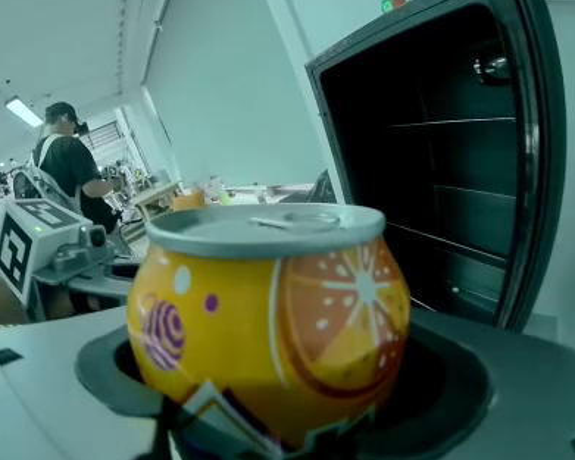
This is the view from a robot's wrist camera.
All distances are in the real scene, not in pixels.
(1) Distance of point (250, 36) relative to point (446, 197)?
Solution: Around 1352 mm, point to point.
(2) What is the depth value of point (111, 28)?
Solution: About 1479 mm.
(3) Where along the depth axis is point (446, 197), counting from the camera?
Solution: It's 583 mm away.
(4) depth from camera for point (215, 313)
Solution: Point (215, 313) sits about 63 mm away.
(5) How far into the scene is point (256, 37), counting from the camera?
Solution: 1005 mm.
